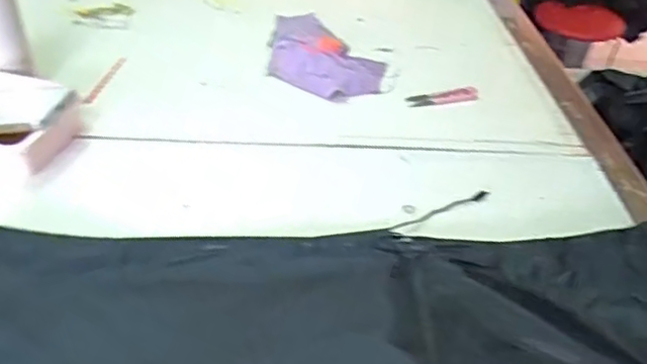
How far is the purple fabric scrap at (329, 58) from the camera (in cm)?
85.5
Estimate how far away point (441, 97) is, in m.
0.806
